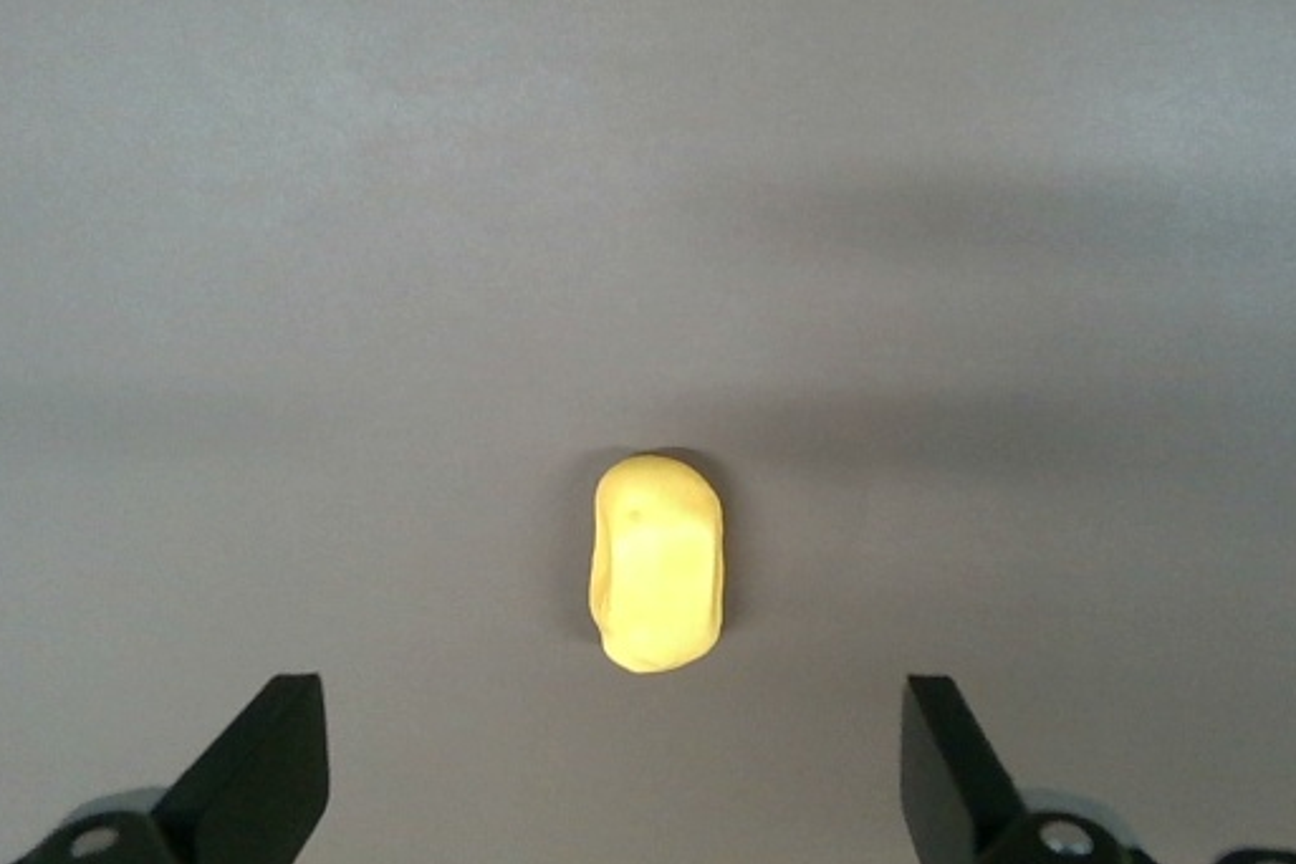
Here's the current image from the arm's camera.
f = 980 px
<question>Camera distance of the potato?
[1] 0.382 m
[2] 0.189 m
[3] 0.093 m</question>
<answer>1</answer>
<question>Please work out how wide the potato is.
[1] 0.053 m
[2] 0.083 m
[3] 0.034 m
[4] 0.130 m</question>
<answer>1</answer>
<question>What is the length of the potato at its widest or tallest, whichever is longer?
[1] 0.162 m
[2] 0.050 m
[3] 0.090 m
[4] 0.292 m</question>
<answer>3</answer>
